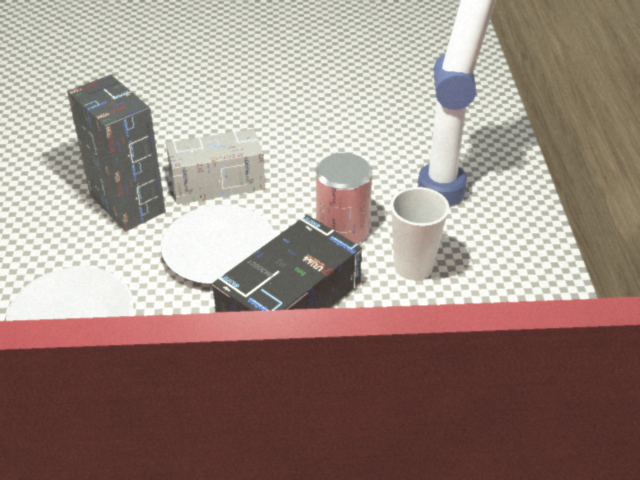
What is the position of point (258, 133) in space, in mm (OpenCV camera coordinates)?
(-95, -165, 1395)

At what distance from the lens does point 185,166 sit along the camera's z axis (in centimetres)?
122.8

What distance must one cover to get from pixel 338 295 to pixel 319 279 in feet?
0.205

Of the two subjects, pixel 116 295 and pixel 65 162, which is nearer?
pixel 116 295

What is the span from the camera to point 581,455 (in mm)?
558

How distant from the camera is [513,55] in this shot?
3139mm

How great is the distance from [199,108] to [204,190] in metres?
0.231

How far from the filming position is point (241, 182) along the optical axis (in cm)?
127.3

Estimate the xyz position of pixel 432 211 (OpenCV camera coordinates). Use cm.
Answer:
(14.3, -3.6, 114.4)

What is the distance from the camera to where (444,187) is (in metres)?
1.246

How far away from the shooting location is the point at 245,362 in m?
0.480

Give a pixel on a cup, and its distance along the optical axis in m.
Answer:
[417,237], 1.099 m

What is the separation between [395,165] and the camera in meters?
1.338

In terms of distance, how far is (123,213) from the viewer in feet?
3.957

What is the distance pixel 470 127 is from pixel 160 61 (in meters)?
0.544

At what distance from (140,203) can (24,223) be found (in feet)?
0.553

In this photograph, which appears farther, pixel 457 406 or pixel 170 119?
pixel 170 119
